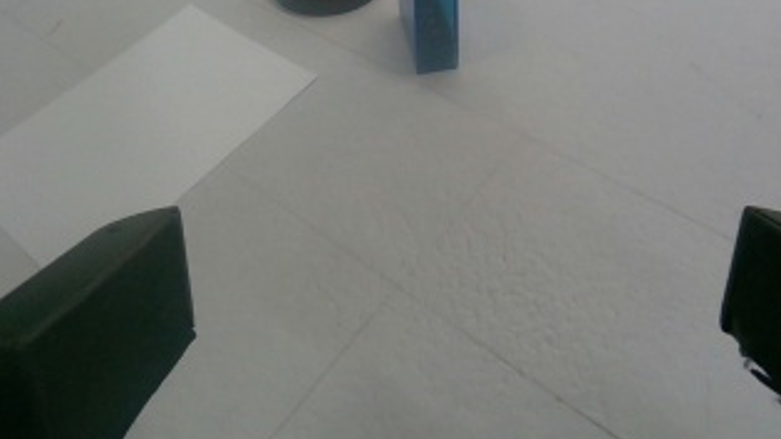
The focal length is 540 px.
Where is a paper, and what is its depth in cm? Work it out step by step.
Pixel: (102, 159)
Opposite edges: (5, 227), (263, 47)
Apparent span = sqrt((263 - 5)^2 + (227 - 47)^2) = 315 px
Physical span: about 14.8 cm
Depth = focal length * physical span / apparent span = 540 * 14.8 / 315 = 25.4 cm
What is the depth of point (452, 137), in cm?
24.8
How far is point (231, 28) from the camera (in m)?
0.302
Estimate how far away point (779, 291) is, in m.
0.079
